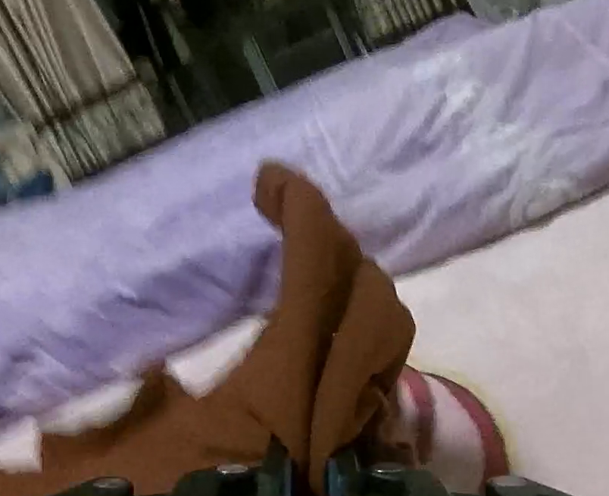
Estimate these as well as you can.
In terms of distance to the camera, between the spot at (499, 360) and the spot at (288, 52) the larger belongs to the spot at (288, 52).
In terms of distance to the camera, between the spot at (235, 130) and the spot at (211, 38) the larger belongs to the spot at (211, 38).
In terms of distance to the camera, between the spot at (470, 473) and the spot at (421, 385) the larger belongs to the spot at (421, 385).
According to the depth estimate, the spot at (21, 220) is 5.6 feet from the camera.
